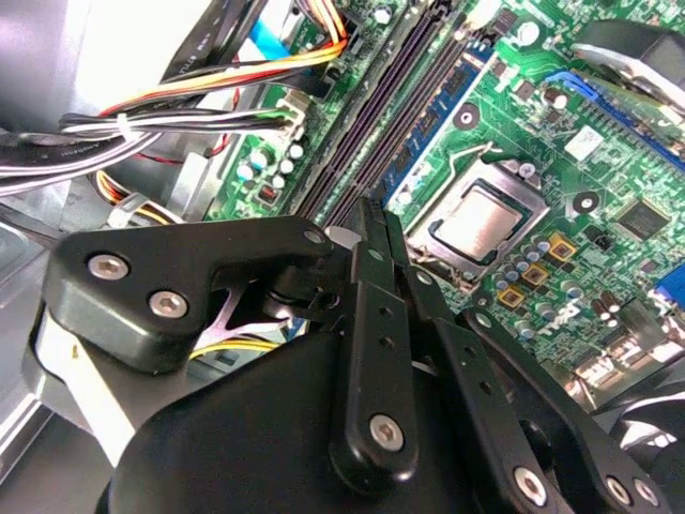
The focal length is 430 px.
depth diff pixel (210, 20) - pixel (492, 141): -70 mm
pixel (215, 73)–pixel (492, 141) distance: 123 mm
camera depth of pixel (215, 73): 137 mm
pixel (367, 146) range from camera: 198 mm
